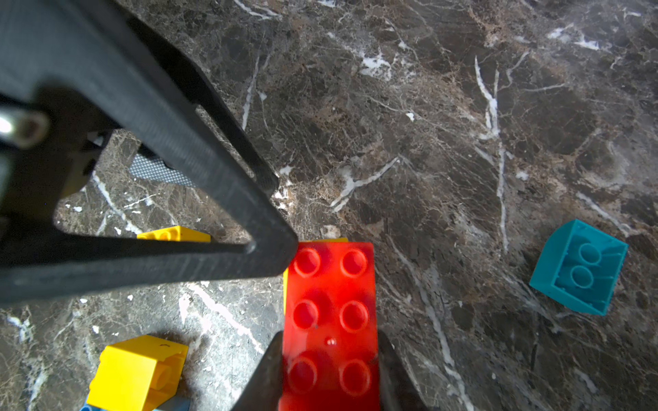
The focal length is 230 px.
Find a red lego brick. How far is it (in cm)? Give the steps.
Position in the image: (330, 330)
Opposite edges: (284, 326), (376, 326)
Apparent span = 376 − 284 = 92 px
Real span ≈ 3.0 cm
Depth = focal length × real span / apparent span = 230 × 3.0 / 92 = 7.5 cm
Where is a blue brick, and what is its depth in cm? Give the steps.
Position in the image: (581, 259)
Opposite edges: (564, 305), (596, 228)
Apparent span = √((596 − 564)² + (305 − 228)²) = 83 px
Real span ≈ 5.2 cm
Depth = focal length × real span / apparent span = 230 × 5.2 / 83 = 14.4 cm
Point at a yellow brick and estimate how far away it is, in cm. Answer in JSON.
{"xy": [135, 380], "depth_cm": 14.6}
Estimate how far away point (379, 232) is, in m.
0.186
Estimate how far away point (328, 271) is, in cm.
8.2
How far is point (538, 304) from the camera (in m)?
0.165
